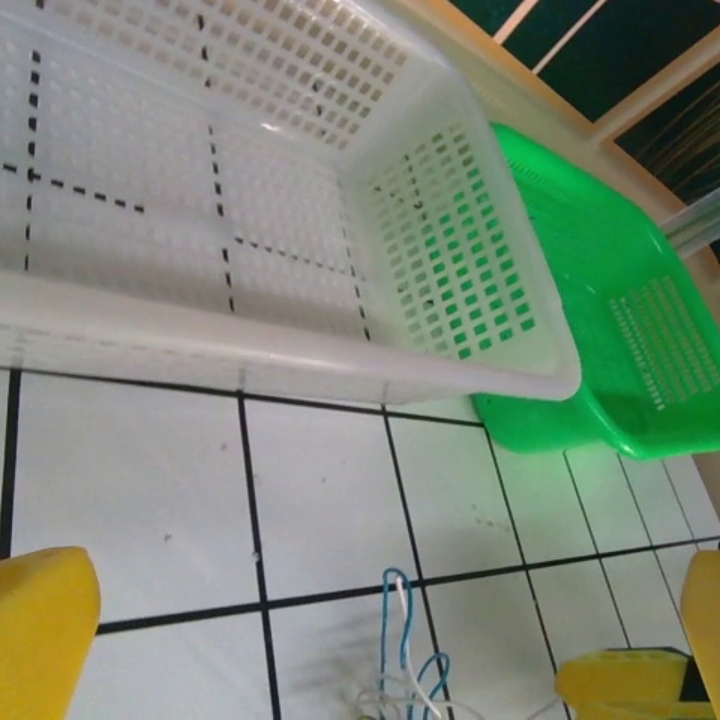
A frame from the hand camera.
How far is the white basket at (257, 195) laterally from where the fingertips are? Roughly is fine. Tell me briefly.
=> Roughly 8 centimetres left.
How far must the jaws travel forward to reach the level of the white basket at (257, 195)? Roughly is fine. Tell me briefly.
=> Close to 31 centimetres.
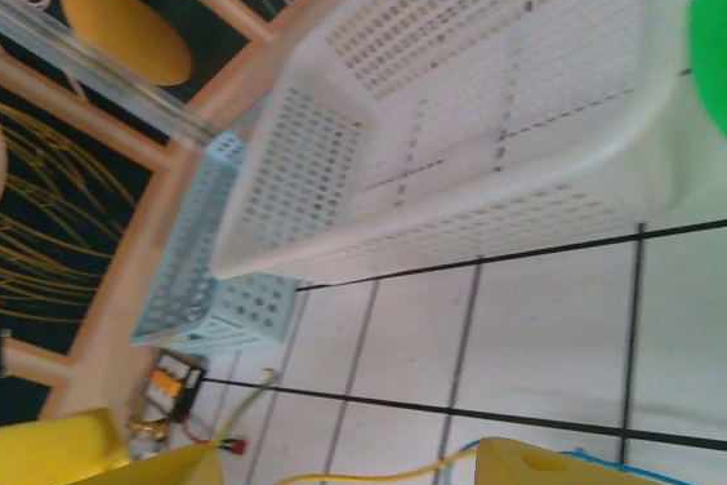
How far is the white basket at (471, 112) laterally from where the fingertips are? Roughly is fine. Tell me briefly.
=> Roughly 11 centimetres right.
How far must the jaws travel forward to reach the level of the blue basket at (253, 314)? Roughly is fine. Tell me briefly.
=> Close to 34 centimetres.
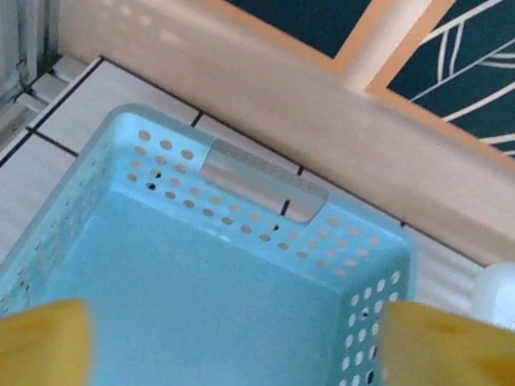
How far must the jaws travel forward to reach the level of the blue basket at (236, 310)? Roughly is fine. Tell me briefly.
=> Close to 18 centimetres.
